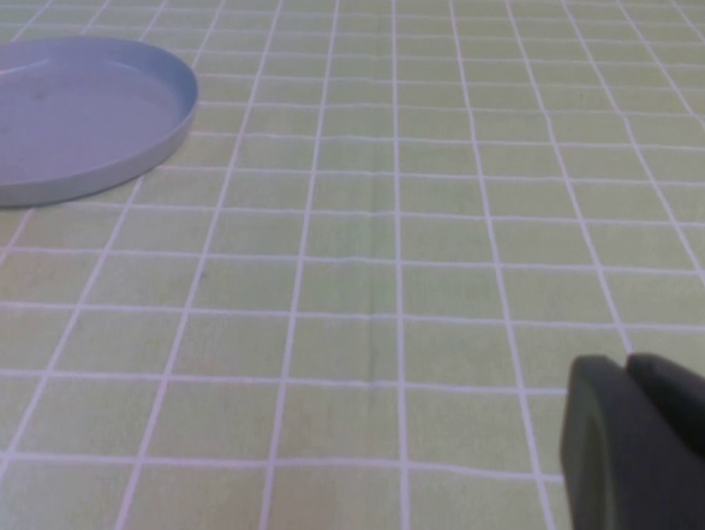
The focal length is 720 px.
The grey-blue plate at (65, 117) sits 46.0 centimeters from the camera.
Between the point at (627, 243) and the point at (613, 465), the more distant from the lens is the point at (627, 243).
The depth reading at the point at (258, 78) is 51.2 centimeters.
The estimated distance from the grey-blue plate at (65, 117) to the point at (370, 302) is 25.2 centimeters.
